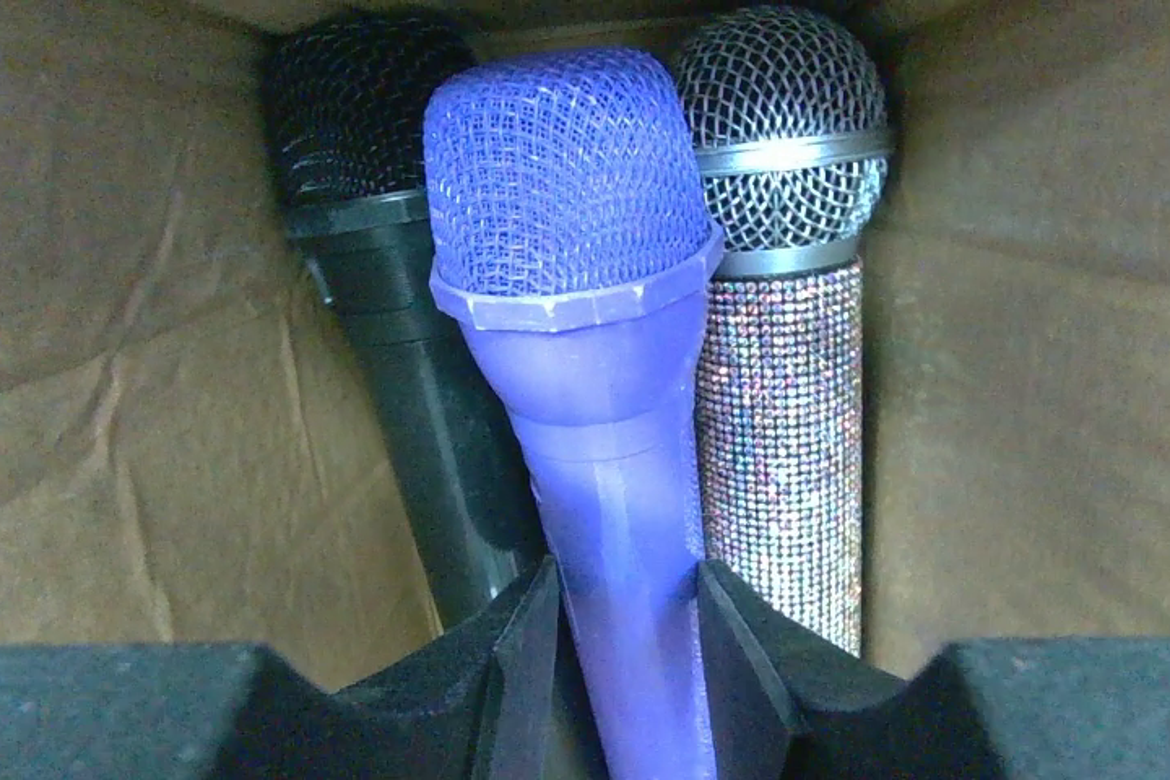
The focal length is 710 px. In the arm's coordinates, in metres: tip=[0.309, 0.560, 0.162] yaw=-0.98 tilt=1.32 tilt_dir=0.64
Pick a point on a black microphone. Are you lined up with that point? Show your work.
Black microphone: at (363, 195)
Going straight down, the gripper lands at: (627, 572)
Error right in the picture ≈ -0.034 m
Error up in the picture ≈ 0.046 m
Picture right, in the arm's axes = (cos(yaw), sin(yaw)) = (cos(-0.98), sin(-0.98)) = (0.557, -0.830)
Picture up, in the arm's axes = (-sin(yaw), cos(yaw)) = (0.830, 0.557)
Move = error right · picture right + error up · picture up = -0.034 · (0.557, -0.830) + 0.046 · (0.830, 0.557) = (0.019, 0.054) m
New position = tip + move = (0.309, 0.560) + (0.019, 0.054) = (0.328, 0.614) m
Length of the move = √(0.019² + 0.054²) = 0.057 m
Lined up (within 0.02 m)? 0.057 ≥ 0.02, so no
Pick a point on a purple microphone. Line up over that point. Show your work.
Purple microphone: at (571, 228)
Going straight down, the gripper lands at: (627, 572)
Error right in the picture ≈ 0.005 m (measured in the arm's xy plane; from this camera angle, the point appears left of the landing spot)
Error up in the picture ≈ 0.027 m
Picture right, in the arm's axes = (cos(yaw), sin(yaw)) = (cos(-0.98), sin(-0.98)) = (0.557, -0.830)
Picture up, in the arm's axes = (-sin(yaw), cos(yaw)) = (0.830, 0.557)
Move = error right · picture right + error up · picture up = 0.005 · (0.557, -0.830) + 0.027 · (0.830, 0.557) = (0.025, 0.011) m
New position = tip + move = (0.309, 0.560) + (0.025, 0.011) = (0.334, 0.571) m
Length of the move = √(0.025² + 0.011²) = 0.027 m
Lined up before the move (within 0.02 m)? 0.027 ≥ 0.02, so no
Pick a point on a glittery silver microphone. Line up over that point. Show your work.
Glittery silver microphone: at (784, 392)
Going straight down, the gripper lands at: (627, 572)
Error right in the picture ≈ 0.035 m
Error up in the picture ≈ 0.025 m
Picture right, in the arm's axes = (cos(yaw), sin(yaw)) = (cos(-0.98), sin(-0.98)) = (0.557, -0.830)
Picture up, in the arm's axes = (-sin(yaw), cos(yaw)) = (0.830, 0.557)
Move = error right · picture right + error up · picture up = 0.035 · (0.557, -0.830) + 0.025 · (0.830, 0.557) = (0.040, -0.015) m
New position = tip + move = (0.309, 0.560) + (0.040, -0.015) = (0.349, 0.545) m
Length of the move = √(0.040² + (-0.015)²) = 0.043 m
Lined up before the move (within 0.02 m)? 0.043 ≥ 0.02, so no
